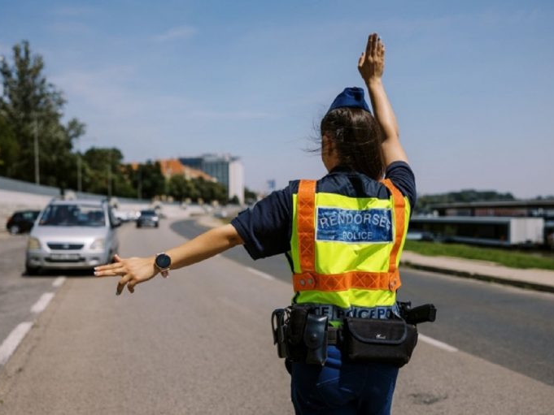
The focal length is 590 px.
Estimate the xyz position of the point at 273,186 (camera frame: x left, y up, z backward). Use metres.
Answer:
(0.26, 1.66, -46.26)

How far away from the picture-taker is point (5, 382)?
5.14 meters

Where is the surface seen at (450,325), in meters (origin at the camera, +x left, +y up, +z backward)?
(-2.39, -1.63, -8.16)

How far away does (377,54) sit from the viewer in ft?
8.54

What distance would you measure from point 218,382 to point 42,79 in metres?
79.7

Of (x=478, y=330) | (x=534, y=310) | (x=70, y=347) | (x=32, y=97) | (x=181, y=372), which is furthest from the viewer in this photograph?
(x=32, y=97)

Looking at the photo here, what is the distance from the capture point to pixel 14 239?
101ft

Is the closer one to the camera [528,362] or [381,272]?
[381,272]

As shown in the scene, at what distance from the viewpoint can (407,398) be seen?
189 inches

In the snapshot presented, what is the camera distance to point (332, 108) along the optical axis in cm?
222

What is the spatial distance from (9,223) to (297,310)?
38.6 meters

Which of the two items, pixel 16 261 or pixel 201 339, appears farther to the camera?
pixel 16 261

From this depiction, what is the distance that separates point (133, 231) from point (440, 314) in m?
36.0

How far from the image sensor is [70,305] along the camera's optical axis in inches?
371

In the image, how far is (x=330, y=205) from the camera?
6.78 ft

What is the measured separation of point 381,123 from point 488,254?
21.1 m

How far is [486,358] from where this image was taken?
6.26 m

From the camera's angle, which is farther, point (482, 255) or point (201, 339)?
point (482, 255)

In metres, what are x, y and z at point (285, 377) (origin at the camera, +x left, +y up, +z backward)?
(-0.08, -1.57, -5.43)

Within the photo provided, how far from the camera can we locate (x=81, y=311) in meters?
8.92

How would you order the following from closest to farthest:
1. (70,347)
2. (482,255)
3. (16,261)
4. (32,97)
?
(70,347)
(16,261)
(482,255)
(32,97)

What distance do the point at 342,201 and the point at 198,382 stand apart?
143 inches

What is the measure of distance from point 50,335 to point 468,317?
589 cm
